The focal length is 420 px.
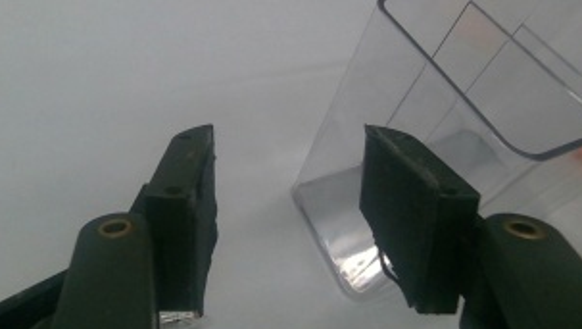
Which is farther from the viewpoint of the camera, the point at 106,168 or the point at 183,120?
the point at 183,120

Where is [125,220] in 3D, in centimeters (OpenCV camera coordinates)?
(-3.0, 1.0, 7.3)

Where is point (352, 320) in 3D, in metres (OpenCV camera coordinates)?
(0.024, 0.062, 0.170)

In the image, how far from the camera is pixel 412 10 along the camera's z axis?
0.133 m

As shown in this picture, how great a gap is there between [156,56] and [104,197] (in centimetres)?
9.4

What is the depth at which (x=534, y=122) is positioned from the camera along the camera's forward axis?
21.1 centimetres

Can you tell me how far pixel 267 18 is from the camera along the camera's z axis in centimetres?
27.3

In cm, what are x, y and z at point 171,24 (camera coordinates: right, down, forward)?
(-7.3, -8.6, 24.8)

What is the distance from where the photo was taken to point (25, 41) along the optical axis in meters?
0.211

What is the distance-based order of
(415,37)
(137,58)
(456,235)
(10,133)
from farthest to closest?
(137,58)
(10,133)
(415,37)
(456,235)

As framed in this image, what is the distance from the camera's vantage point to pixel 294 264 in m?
0.178

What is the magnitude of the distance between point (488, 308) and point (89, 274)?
2.52 inches

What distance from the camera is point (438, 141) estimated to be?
0.340 ft

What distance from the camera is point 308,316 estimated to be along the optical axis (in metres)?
0.166

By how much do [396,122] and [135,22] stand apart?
18.5cm

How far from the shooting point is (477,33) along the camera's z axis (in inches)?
6.32

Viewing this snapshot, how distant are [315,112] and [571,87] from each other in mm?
116

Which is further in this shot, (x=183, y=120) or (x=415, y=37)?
(x=183, y=120)

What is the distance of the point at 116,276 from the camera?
60 mm

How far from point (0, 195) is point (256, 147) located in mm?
115

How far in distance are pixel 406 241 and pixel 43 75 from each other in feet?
0.646

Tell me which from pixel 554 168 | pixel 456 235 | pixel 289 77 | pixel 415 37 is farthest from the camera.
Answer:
pixel 289 77

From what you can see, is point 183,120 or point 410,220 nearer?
point 410,220
